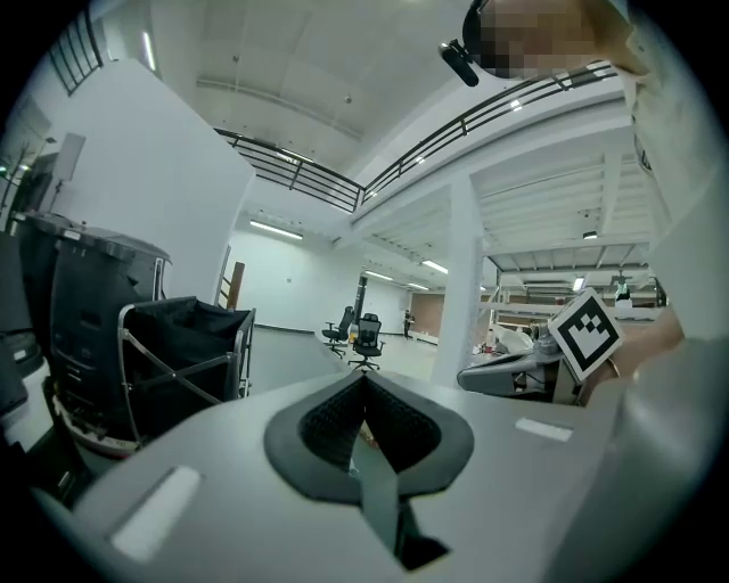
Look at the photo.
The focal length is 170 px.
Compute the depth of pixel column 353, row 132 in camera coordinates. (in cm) Depth: 405.8 centimeters.
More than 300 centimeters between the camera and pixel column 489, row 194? no
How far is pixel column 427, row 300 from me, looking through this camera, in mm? Somewhere near 5579 millimeters.
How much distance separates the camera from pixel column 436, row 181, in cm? 164.6 centimeters, roughly.
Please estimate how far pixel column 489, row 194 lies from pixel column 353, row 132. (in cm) I'd say 456.3 centimeters.
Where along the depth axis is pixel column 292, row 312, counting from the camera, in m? 4.008 meters or so.
